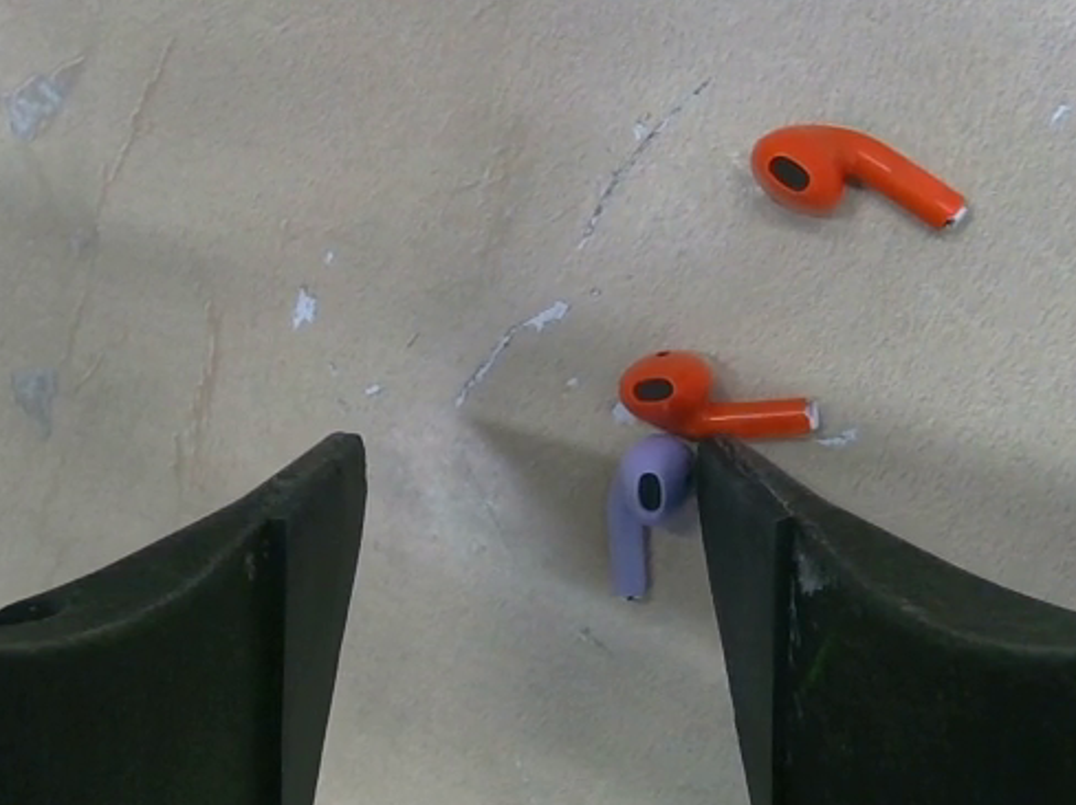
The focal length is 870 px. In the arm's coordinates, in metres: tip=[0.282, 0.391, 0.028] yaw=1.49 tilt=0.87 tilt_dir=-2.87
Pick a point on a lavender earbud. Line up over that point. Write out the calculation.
Lavender earbud: at (645, 509)
Going straight down, the gripper lands at: (561, 438)
Gap right in the picture ≈ 0.018 m
Gap up in the picture ≈ -0.011 m
Picture right, in the arm's axes = (cos(yaw), sin(yaw)) = (cos(1.49), sin(1.49)) = (0.081, 0.997)
Picture up, in the arm's axes = (-sin(yaw), cos(yaw)) = (-0.997, 0.081)
Move = gap right * picture right + gap up * picture up = 0.018 * (0.081, 0.997) + (-0.011) * (-0.997, 0.081) = (0.012, 0.017) m
Goal = tip + move = (0.282, 0.391) + (0.012, 0.017) = (0.294, 0.408) m
Distance to move = sqrt(0.012^2 + 0.017^2) = 0.021 m
Lined up before the move (within 0.02 m)? 0.021 >= 0.02, so no
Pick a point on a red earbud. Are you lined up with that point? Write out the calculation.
Red earbud: at (700, 399)
Going straight down, the gripper lands at: (561, 438)
Gap right in the picture ≈ 0.026 m
Gap up in the picture ≈ 0.009 m
Picture right, in the arm's axes = (cos(yaw), sin(yaw)) = (cos(1.49), sin(1.49)) = (0.081, 0.997)
Picture up, in the arm's axes = (-sin(yaw), cos(yaw)) = (-0.997, 0.081)
Move = gap right * picture right + gap up * picture up = 0.026 * (0.081, 0.997) + 0.009 * (-0.997, 0.081) = (-0.007, 0.027) m
Goal = tip + move = (0.282, 0.391) + (-0.007, 0.027) = (0.275, 0.418) m
Distance to move = sqrt((-0.007)^2 + 0.027^2) = 0.028 m
Lined up (within 0.02 m)? 0.028 >= 0.02, so no
